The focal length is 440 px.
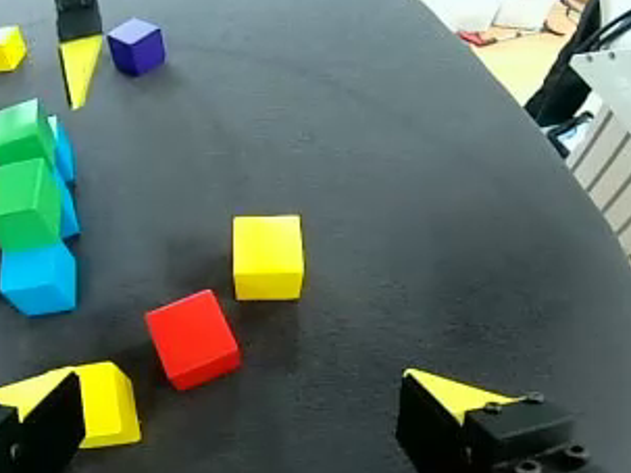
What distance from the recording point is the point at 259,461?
16.9 centimetres

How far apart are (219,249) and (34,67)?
0.814 feet

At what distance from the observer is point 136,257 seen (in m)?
0.214

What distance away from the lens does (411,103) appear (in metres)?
0.303

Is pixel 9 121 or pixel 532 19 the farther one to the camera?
pixel 532 19

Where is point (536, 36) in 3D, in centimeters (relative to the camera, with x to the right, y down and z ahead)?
(121.8, -101.7, 194.6)

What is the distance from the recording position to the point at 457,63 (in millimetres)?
341

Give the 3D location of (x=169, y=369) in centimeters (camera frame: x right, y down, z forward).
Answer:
(-5.5, 5.3, 15.9)

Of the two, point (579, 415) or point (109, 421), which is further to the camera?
point (579, 415)

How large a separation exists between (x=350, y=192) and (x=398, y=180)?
3.3 centimetres

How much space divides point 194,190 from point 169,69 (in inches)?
4.82

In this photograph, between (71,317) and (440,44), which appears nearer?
(71,317)

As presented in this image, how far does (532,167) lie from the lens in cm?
28.3

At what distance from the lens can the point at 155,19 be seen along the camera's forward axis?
0.339 metres

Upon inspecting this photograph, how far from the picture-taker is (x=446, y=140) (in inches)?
11.25

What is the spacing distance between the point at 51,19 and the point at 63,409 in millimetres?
414

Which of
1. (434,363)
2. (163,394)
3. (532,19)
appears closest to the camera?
(163,394)

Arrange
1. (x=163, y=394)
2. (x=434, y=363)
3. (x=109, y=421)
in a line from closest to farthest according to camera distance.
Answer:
1. (x=109, y=421)
2. (x=163, y=394)
3. (x=434, y=363)

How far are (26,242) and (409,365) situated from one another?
0.189 m

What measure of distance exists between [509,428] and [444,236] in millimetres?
180

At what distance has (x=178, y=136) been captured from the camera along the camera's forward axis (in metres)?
0.263

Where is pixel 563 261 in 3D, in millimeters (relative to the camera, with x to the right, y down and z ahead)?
(156, 17, 242)

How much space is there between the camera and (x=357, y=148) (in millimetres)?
272
